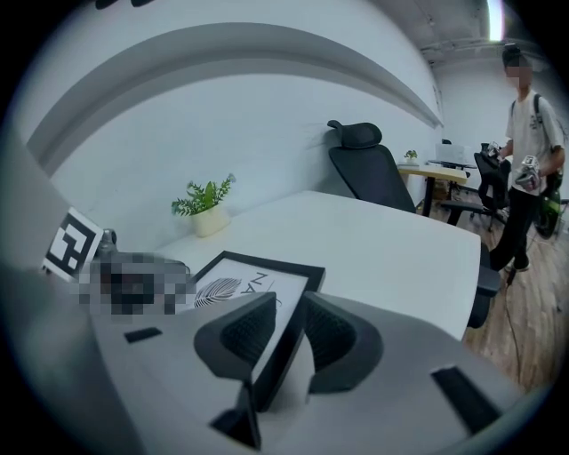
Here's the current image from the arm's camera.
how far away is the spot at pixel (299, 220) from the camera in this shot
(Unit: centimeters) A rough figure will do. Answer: 35
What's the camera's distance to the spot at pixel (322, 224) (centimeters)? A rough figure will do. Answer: 30
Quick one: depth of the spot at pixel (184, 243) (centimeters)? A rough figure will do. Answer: 40
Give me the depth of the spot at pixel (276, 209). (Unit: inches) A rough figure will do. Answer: 19
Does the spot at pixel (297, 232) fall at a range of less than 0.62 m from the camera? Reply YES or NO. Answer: YES
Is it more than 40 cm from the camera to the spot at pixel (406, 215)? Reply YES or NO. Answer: NO
